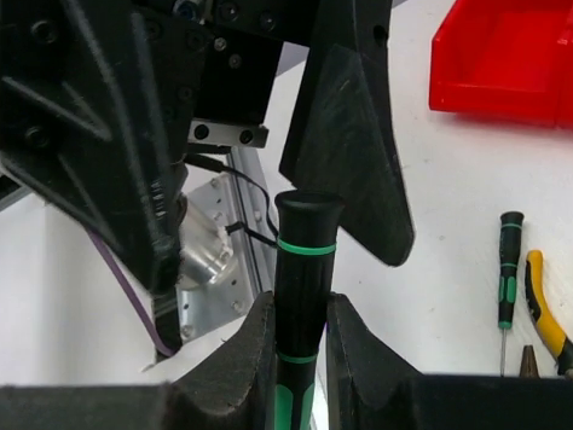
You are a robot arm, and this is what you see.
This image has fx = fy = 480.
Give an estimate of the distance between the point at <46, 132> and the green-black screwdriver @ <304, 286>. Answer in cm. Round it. 9 centimetres
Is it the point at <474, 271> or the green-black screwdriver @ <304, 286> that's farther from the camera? the point at <474, 271>
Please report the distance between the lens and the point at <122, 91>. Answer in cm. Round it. 11 centimetres
